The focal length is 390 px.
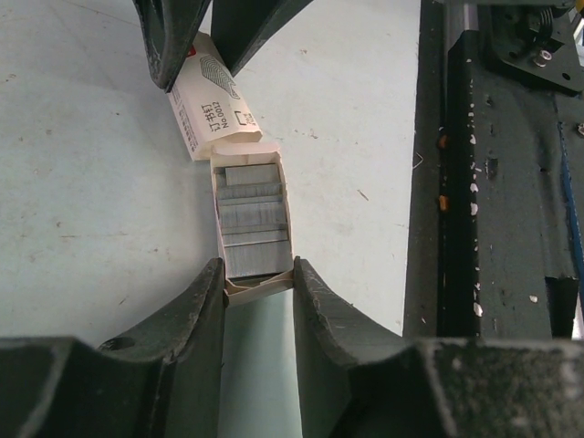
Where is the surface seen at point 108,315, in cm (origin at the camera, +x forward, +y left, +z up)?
(13.5, 6.6, -3.4)

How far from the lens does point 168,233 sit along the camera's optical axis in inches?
6.10

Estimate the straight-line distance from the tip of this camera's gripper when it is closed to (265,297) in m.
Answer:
0.01

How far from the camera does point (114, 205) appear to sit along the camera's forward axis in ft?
0.50

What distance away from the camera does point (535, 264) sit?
206mm

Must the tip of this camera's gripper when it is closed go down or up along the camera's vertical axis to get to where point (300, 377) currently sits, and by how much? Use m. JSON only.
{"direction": "down", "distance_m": 0.024}

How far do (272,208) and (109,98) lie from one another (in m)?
0.09

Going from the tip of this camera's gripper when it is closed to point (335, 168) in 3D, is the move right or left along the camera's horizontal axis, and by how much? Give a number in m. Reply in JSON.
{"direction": "right", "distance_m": 0.033}

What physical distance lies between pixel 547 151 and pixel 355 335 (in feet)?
0.76

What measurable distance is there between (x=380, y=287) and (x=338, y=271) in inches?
0.81

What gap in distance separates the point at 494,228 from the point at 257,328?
136mm

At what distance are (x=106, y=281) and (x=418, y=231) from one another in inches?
6.09

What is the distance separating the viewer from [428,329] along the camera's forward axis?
18.6 cm

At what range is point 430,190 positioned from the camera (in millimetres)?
230

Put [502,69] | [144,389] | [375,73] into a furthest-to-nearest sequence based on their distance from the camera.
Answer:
[502,69]
[375,73]
[144,389]

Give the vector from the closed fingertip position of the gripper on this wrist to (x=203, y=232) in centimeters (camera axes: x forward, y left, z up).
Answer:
(1.1, 2.4, 1.3)

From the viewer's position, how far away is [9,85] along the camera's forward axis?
16.0 cm

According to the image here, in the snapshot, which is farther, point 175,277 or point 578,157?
point 578,157

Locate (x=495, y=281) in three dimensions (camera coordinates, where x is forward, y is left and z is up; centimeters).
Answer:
(19.3, -9.7, -3.0)

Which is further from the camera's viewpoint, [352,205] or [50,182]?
[352,205]

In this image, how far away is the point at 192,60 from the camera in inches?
6.51

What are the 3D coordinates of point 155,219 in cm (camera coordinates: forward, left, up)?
(15.6, 5.6, 0.0)

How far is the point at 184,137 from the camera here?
0.548 ft

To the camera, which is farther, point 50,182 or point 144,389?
point 50,182

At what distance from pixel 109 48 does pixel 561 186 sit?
0.26 metres

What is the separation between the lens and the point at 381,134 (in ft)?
0.70

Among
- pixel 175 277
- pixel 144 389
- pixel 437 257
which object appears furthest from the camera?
pixel 437 257
